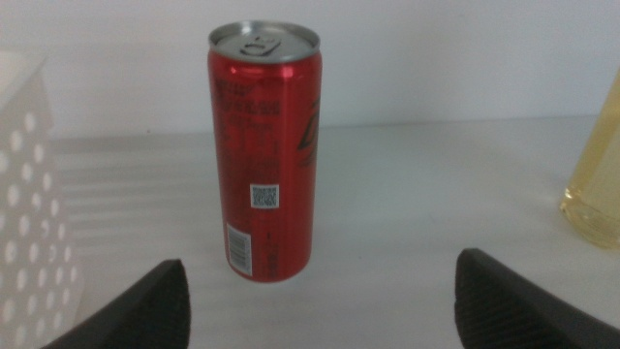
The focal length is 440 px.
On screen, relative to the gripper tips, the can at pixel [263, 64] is higher.
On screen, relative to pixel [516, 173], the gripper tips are lower.
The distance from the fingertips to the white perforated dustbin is 0.16 metres.
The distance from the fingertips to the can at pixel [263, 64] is 0.10 metres.
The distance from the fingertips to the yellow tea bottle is 0.28 metres.
